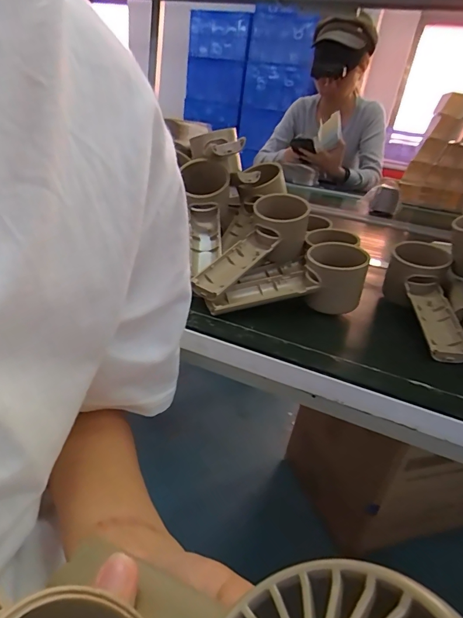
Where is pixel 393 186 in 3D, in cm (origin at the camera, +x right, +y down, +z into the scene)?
(37.9, -28.5, 96.5)

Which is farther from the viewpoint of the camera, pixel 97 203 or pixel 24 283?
pixel 97 203

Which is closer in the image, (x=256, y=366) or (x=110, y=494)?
(x=110, y=494)

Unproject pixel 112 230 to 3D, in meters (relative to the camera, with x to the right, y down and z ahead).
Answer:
(-0.052, -0.034, 0.168)

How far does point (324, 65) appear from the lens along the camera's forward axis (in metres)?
1.323

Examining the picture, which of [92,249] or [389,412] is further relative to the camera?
[389,412]

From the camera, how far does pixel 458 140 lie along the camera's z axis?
47.71 inches

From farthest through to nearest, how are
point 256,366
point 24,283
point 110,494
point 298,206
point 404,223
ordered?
point 404,223 → point 298,206 → point 256,366 → point 110,494 → point 24,283

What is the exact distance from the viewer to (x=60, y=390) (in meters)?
0.185

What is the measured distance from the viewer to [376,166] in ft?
4.864

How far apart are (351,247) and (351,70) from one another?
1237mm

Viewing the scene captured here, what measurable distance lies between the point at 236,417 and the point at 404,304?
1115 mm

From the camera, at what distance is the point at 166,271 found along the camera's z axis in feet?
0.738

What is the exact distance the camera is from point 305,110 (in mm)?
1565

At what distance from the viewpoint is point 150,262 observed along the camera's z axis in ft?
0.706

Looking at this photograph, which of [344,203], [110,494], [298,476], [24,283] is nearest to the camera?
[24,283]

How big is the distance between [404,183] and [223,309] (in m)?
1.067

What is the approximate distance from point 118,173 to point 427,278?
347 millimetres

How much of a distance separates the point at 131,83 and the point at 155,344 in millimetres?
141

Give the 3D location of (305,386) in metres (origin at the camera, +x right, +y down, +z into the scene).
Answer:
(0.058, 0.062, 0.309)

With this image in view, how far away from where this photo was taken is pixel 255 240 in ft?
1.371

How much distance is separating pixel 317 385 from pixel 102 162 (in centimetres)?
22.1

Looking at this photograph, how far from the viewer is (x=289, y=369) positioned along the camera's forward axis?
30.7 cm
